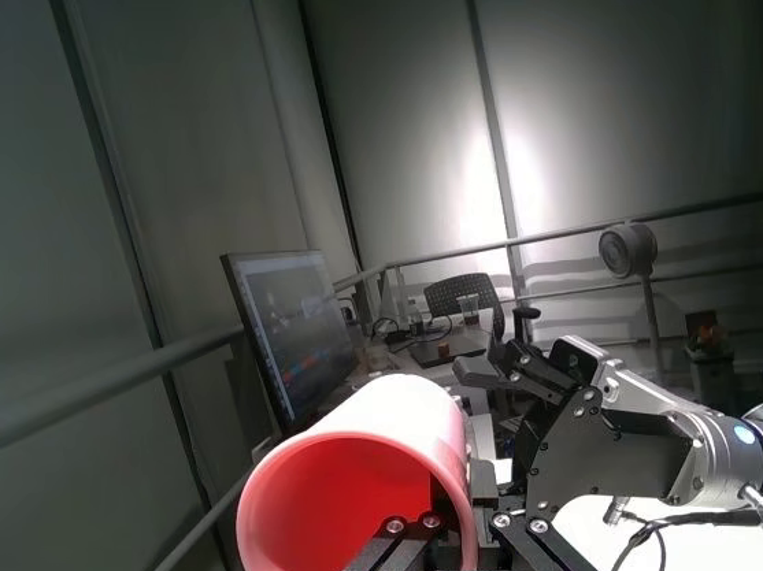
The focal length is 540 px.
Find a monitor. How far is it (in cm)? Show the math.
Pixel: (284, 295)
Opposite edges: (270, 254), (320, 402)
Apparent size = √((320 − 270)² + (402 − 254)²) = 156 px
Physical size ≈ 35.5 cm
Distance from the camera = focal length × physical size / apparent size = 540 × 35.5 / 156 = 122.9 cm
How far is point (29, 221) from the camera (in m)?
1.002
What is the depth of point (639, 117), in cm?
283.7
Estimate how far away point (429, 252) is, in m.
3.344
